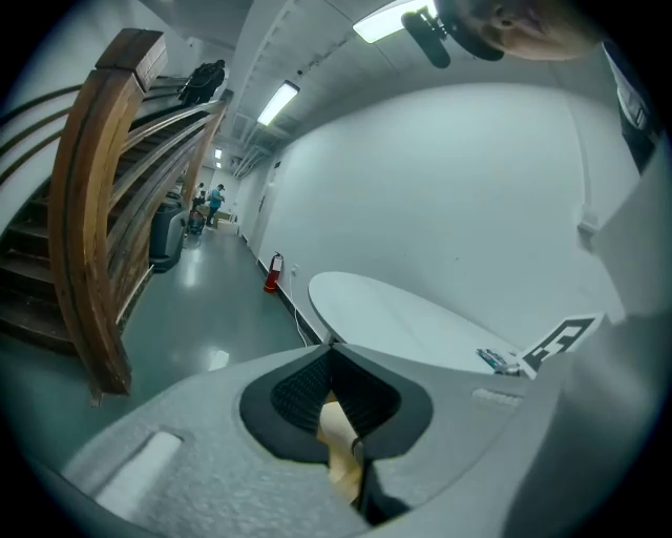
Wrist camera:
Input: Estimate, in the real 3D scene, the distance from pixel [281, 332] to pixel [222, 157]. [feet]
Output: around 16.8 ft
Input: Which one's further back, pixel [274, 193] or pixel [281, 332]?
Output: pixel [274, 193]
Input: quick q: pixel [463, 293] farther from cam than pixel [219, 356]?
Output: no
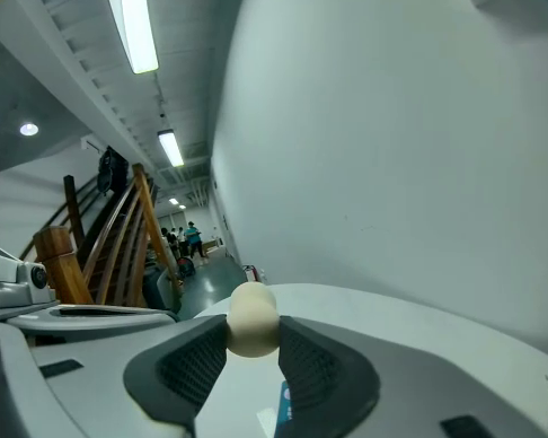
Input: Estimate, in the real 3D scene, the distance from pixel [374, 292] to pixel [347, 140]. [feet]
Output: around 1.5 ft
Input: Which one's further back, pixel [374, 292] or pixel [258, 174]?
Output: pixel [258, 174]
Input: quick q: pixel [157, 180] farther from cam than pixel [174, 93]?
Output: yes
